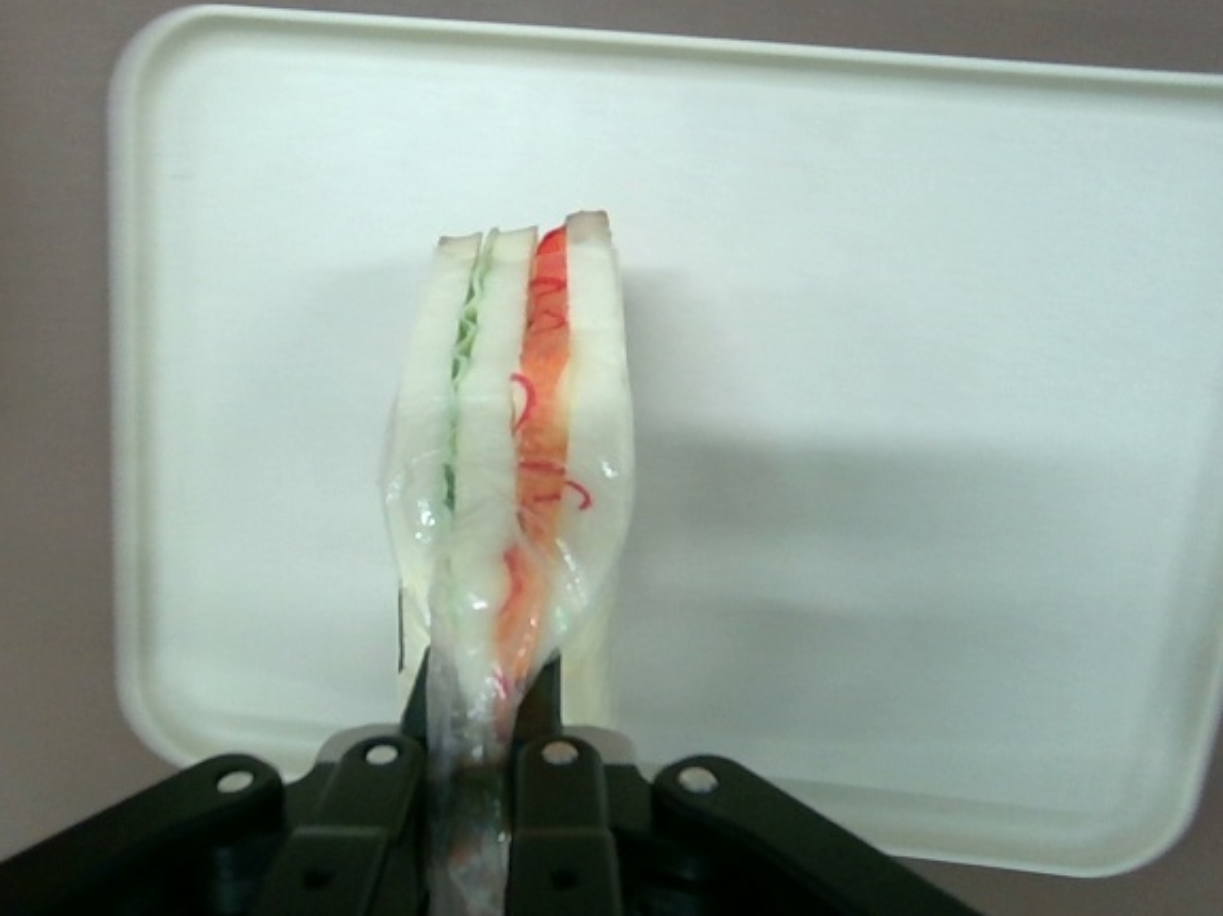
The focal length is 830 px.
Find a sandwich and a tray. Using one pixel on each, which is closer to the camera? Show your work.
Sandwich: at (512, 478), depth ≈ 15.1 cm
Tray: at (938, 373), depth ≈ 27.1 cm
Depths: 15.1 < 27.1
Answer: sandwich
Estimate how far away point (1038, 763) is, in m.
0.292
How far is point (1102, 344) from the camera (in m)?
0.266
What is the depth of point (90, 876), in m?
0.092
